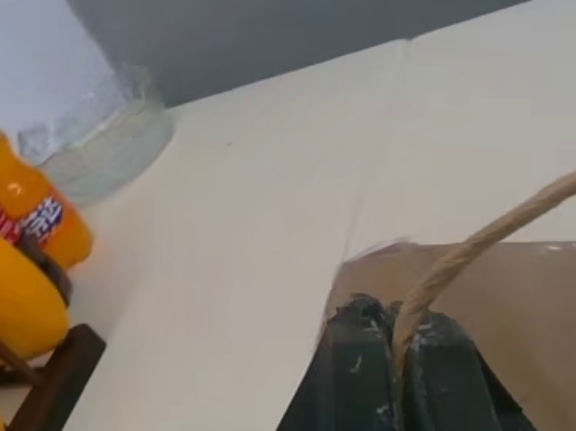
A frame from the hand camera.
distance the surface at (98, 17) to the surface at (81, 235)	394 mm
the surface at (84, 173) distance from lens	630 mm
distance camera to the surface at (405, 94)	524 mm
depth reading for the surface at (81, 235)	543 mm
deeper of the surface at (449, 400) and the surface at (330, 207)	the surface at (330, 207)
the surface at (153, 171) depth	643 mm
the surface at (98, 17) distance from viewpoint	824 mm
